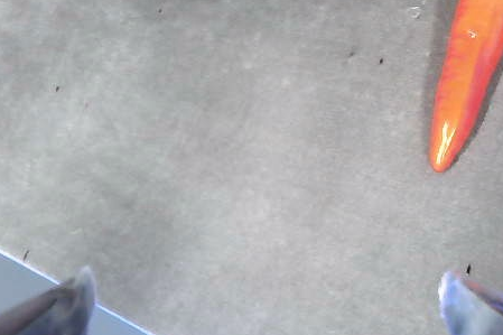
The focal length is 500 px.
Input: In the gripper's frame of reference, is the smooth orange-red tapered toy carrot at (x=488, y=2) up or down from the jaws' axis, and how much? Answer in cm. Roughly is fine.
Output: 7 centimeters up
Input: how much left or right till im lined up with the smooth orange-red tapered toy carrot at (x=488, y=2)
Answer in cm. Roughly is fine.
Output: 14 centimeters to the right
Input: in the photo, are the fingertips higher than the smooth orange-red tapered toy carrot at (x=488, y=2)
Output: No
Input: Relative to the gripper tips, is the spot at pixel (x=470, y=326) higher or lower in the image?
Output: Lower
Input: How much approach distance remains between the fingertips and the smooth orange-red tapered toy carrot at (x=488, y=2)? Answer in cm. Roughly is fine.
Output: Around 24 centimeters
